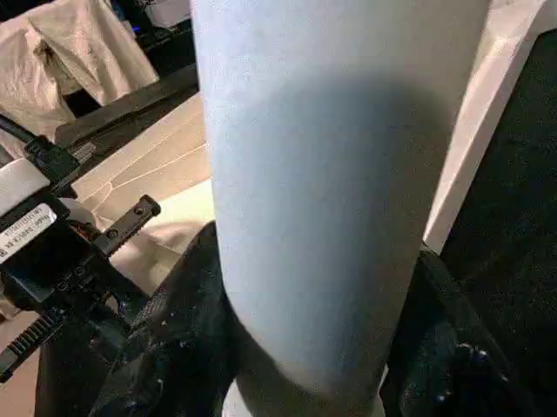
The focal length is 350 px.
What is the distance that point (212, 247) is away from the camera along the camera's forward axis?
3.11 inches

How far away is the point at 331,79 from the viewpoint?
4.2 centimetres

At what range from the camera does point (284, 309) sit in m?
0.062

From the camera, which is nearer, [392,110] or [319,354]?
[392,110]

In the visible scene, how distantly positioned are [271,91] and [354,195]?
19mm

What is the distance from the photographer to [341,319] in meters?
0.063

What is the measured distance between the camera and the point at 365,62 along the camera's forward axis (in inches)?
1.62

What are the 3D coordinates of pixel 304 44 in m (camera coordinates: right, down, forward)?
(0.003, -0.020, 0.041)

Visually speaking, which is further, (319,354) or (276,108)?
(319,354)

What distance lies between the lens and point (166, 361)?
0.054 m

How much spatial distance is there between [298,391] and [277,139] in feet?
0.186

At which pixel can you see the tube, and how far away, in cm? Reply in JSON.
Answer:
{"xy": [321, 175], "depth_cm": 4.8}

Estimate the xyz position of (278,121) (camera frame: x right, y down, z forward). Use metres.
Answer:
(0.000, -0.012, 0.046)

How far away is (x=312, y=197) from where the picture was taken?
0.050 m

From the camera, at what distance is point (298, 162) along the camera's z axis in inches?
1.89
